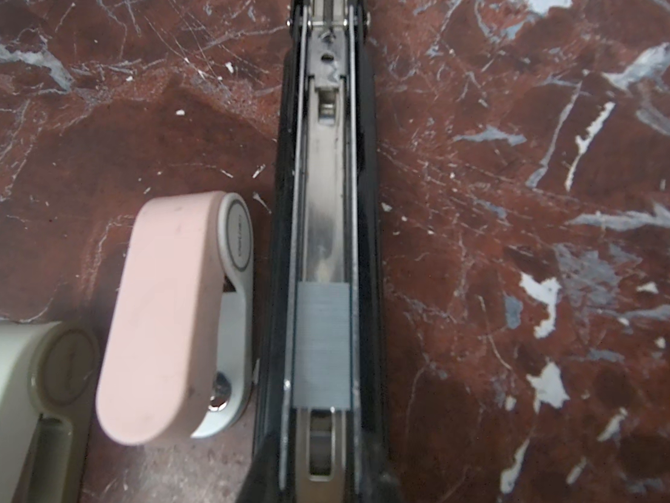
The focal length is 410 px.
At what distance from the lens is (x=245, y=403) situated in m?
0.124

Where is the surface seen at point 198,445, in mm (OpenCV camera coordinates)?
(-42, 55, 128)

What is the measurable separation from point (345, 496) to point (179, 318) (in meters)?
0.050

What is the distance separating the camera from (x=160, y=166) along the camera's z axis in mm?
152

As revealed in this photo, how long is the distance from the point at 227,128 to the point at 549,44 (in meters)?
0.117

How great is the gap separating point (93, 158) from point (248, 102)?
0.216ft

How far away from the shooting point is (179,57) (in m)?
0.162

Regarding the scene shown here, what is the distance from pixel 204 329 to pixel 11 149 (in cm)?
13.8

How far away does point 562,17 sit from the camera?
142mm

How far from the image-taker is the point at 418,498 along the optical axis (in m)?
0.117

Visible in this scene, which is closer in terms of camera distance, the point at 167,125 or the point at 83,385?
the point at 83,385

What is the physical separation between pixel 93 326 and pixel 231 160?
0.073 m

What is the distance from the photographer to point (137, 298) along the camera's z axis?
0.100m

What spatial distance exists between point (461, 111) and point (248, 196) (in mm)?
79

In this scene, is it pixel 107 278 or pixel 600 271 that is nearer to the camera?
pixel 600 271

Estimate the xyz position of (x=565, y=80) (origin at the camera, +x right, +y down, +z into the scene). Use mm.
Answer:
(76, -54, 137)

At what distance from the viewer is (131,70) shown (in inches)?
6.45

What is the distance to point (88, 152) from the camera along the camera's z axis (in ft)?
0.517

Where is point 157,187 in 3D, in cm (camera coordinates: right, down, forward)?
(-6.7, -2.3, 15.0)

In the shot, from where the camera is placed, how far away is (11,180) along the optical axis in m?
0.160

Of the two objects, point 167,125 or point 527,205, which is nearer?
point 527,205
